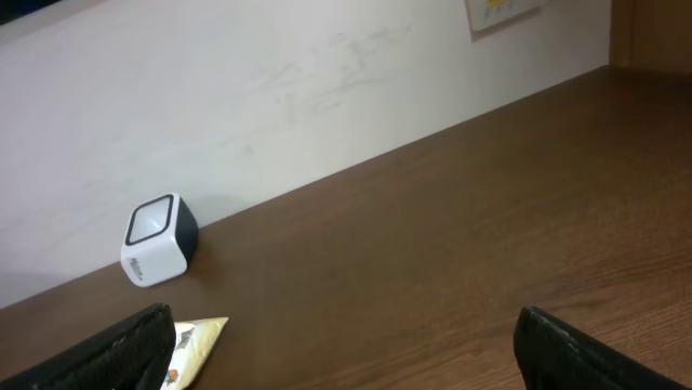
distance between the point at (x=324, y=337) and the pale wall at (x=270, y=98): 40 cm
distance between the point at (x=345, y=89) and the point at (x=437, y=25): 18 cm
distance between the point at (x=589, y=288) and the point at (x=311, y=57): 47 cm
distance between the point at (x=311, y=246) and the point at (x=202, y=155): 27 cm
the pale wall at (x=270, y=98) z-depth: 57 cm
the point at (x=202, y=155) depth: 60 cm
the point at (x=589, y=288)/the point at (x=437, y=25) closer to camera: the point at (x=589, y=288)
